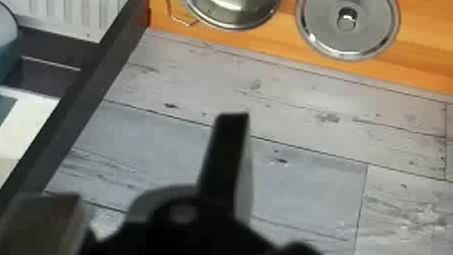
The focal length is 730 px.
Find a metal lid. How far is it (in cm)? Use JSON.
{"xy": [348, 7], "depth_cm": 67.7}
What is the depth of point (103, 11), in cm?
72.8
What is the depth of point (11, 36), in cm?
57.3
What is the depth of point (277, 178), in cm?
58.5
